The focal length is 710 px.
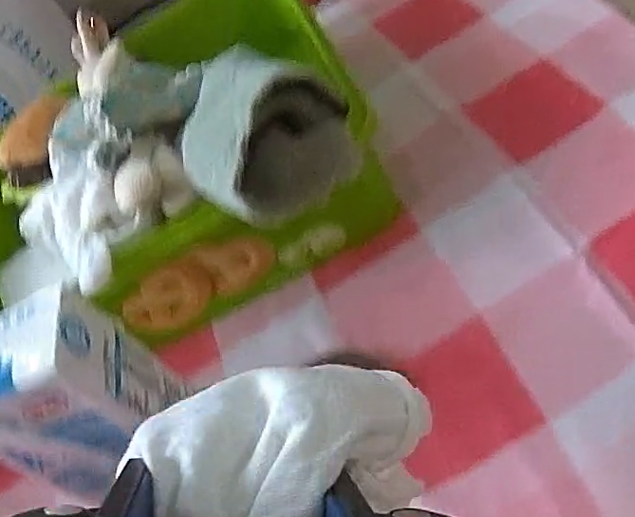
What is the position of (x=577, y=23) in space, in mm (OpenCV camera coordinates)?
(142, -127, 350)

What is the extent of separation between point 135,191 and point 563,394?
18.9cm

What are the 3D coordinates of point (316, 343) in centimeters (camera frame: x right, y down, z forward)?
(0.0, 3.7, 30.6)

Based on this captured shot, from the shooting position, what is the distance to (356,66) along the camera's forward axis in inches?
16.19

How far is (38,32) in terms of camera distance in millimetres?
1065

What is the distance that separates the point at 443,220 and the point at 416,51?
0.424 feet

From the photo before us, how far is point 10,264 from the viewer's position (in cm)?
39.2

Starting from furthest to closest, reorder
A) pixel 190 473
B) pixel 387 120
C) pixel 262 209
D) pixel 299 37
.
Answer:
pixel 299 37 → pixel 387 120 → pixel 262 209 → pixel 190 473

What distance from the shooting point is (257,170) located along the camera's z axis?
0.902ft

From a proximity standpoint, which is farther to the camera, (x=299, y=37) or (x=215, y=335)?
(x=299, y=37)

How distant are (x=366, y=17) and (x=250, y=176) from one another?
0.696 feet

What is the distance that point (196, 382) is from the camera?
325mm

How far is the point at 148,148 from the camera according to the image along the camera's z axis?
0.330m

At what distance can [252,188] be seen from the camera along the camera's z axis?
270 millimetres

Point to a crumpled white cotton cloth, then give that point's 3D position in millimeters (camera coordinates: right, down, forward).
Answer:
[271,463], at (-8, 37, 124)

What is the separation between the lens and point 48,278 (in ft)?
1.197

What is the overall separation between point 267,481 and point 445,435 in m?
0.146

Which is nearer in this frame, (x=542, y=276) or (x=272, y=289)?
(x=542, y=276)
